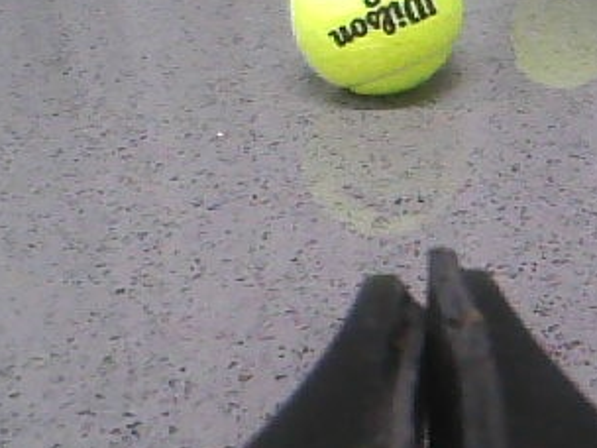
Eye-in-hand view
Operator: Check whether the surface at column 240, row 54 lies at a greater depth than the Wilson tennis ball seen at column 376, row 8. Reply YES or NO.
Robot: YES
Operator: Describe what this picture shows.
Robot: A bright yellow-green Wilson tennis ball sits on a shiny grey speckled surface, with dark, blurry gripper fingers reaching in from the bottom.
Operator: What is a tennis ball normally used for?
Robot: It is hit back and forth with rackets in a game of tennis.
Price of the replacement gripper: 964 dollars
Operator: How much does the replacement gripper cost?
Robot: The replacement gripper costs 964 dollars.
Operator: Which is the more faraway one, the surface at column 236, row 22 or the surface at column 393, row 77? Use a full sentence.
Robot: Between the surface at column 393, row 77 and the surface at column 236, row 22, the one that lies farther from the camera is the surface at column 236, row 22.
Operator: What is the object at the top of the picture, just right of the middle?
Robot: It is a tennis ball.
